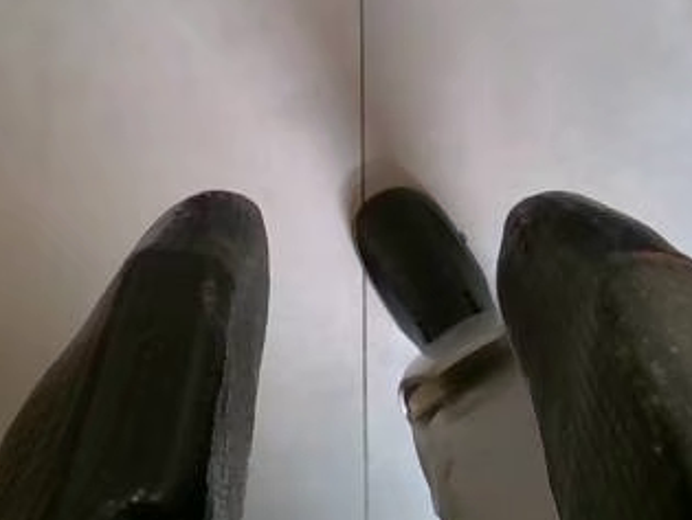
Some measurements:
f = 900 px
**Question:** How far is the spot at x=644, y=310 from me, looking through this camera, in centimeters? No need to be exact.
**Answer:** 7cm

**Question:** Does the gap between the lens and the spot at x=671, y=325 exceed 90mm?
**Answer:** no

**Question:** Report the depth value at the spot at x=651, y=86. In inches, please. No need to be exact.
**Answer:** 24in

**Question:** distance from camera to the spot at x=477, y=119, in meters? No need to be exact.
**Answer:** 0.62m

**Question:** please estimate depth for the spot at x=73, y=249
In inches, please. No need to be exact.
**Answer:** 26in

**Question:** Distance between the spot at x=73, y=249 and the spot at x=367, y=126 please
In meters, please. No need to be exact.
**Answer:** 0.23m

